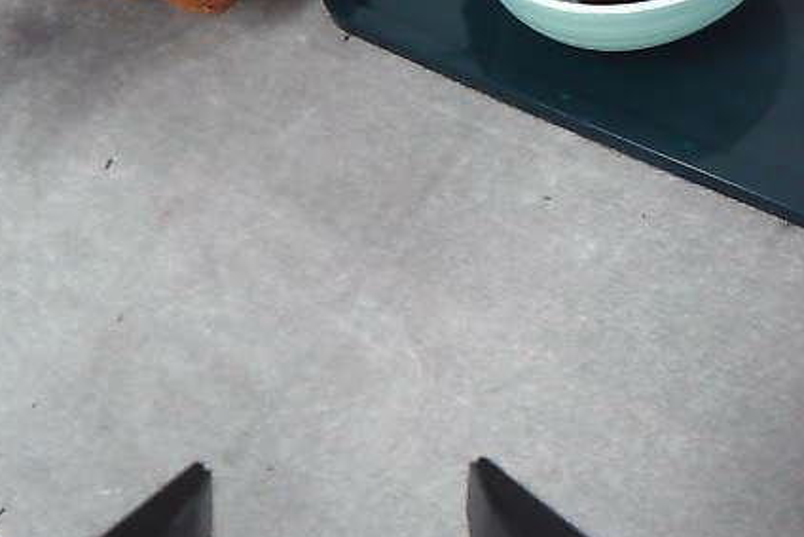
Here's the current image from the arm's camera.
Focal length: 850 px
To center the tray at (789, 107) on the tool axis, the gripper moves 15.7 centimeters to the right and 2.1 centimeters up.
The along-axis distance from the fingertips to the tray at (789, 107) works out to 19.6 centimeters.
